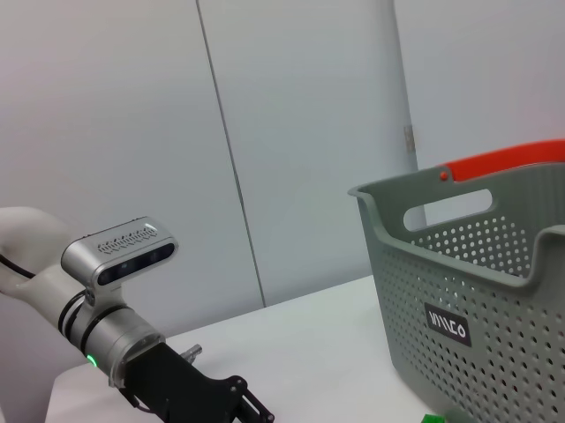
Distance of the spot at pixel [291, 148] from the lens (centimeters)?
84.9 centimeters

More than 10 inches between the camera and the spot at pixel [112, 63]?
yes

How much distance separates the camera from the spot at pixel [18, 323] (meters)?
0.759 meters

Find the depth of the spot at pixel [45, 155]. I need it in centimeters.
74.7 centimeters

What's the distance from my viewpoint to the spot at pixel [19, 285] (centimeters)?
52.5 centimeters

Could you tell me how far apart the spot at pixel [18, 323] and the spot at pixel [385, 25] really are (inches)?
27.8 inches

